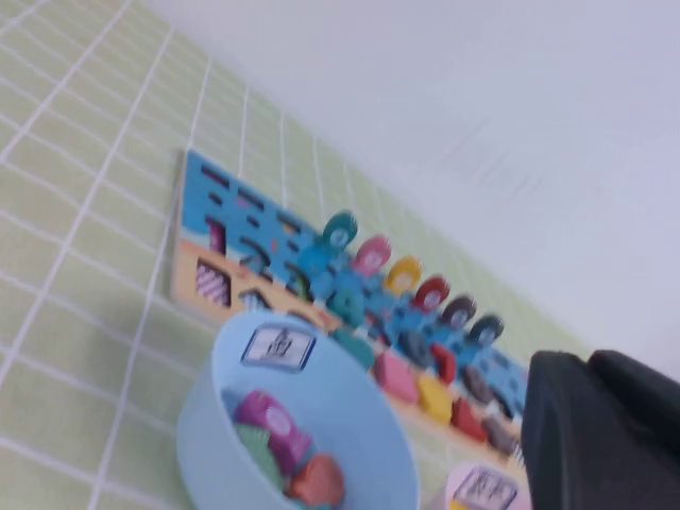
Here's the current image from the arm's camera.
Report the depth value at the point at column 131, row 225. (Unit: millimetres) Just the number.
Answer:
378
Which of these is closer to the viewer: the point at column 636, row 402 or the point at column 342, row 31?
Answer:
point at column 636, row 402
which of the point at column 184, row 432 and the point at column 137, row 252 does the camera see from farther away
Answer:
point at column 137, row 252
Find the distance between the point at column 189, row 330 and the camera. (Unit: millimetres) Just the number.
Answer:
345
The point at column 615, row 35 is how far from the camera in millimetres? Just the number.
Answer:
733
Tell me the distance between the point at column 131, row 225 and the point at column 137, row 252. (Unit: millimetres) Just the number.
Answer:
23
